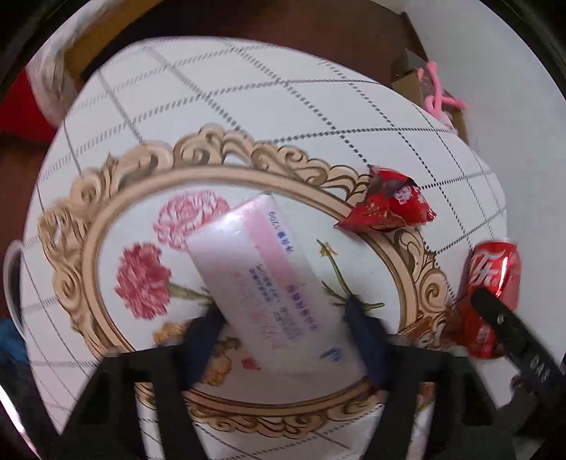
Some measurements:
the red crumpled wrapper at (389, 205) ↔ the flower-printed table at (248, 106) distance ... 12 cm
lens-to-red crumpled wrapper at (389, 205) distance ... 12 cm
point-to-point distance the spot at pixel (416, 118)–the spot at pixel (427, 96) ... 71 cm
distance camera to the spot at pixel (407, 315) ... 14 cm
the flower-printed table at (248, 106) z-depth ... 13 cm
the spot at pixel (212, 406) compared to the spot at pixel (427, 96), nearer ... The spot at pixel (212, 406)
